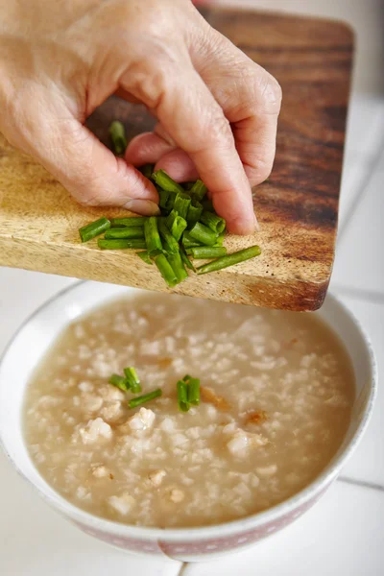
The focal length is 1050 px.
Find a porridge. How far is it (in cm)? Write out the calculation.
Pixel: (201, 444)
Edges: (25, 426), (353, 392)
Apparent span = √((353 - 25)² + (426 - 392)²) = 330 px
Physical span ≈ 14.7 cm
Depth = focal length × physical span / apparent span = 1050 × 14.7 / 330 = 46.8 cm
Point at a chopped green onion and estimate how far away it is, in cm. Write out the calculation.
Pixel: (230, 259)
Edges: (198, 272), (260, 250)
Apparent span = √((260 - 198)² + (272 - 250)²) = 66 px
Physical span ≈ 2.8 cm
Depth = focal length × physical span / apparent span = 1050 × 2.8 / 66 = 44.5 cm
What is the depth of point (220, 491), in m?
0.438
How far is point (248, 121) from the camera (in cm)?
46.5
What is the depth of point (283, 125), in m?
0.569
